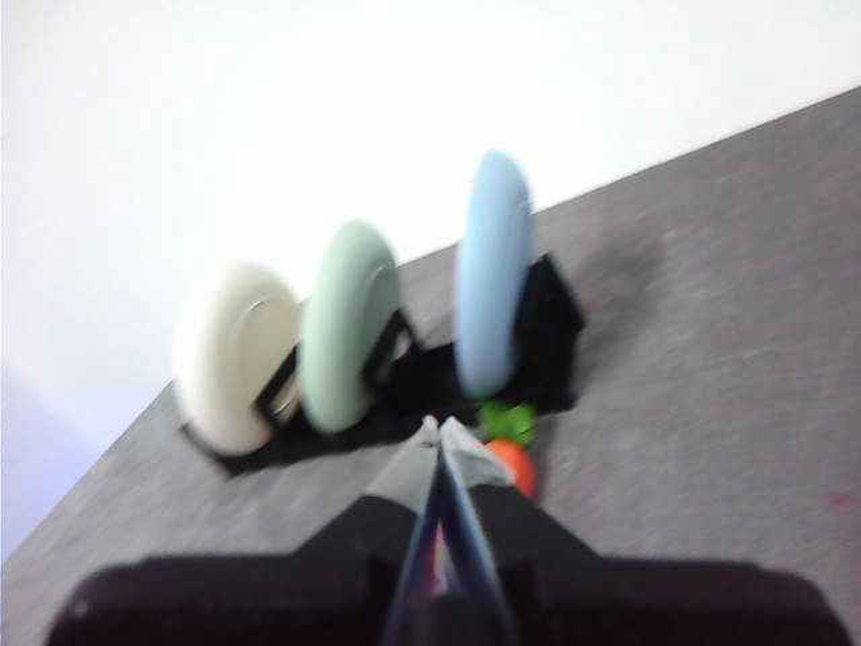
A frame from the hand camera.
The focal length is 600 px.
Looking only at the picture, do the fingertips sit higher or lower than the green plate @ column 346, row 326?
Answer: Lower.
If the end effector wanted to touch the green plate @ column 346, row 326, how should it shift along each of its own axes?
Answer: 0.077 metres to the left, then 0.111 metres down, then 0.345 metres forward.
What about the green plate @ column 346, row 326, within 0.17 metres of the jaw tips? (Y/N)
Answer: N.
